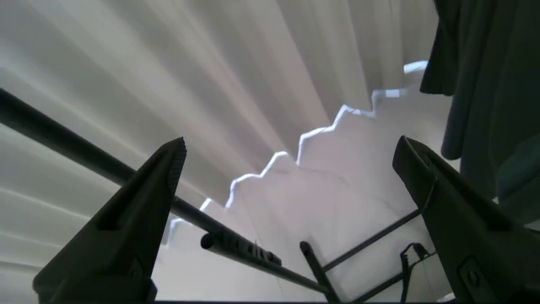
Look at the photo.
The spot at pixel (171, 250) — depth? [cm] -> 133 centimetres
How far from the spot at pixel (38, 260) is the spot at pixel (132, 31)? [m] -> 1.04 metres
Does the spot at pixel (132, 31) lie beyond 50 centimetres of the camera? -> Yep
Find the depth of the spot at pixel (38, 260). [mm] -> 1118 millimetres
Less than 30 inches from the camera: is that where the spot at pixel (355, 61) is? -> Nope
